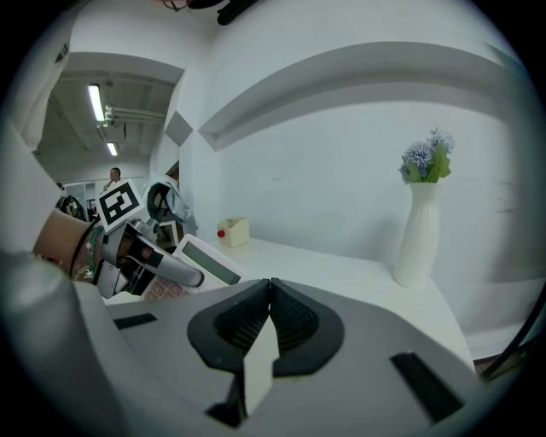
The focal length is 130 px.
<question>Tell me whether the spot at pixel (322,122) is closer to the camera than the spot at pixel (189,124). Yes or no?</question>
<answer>Yes</answer>
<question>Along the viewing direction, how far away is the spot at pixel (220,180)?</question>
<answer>It's about 91.2 cm away.</answer>
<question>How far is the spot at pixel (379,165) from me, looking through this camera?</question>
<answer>I'd say 36.4 cm.</answer>
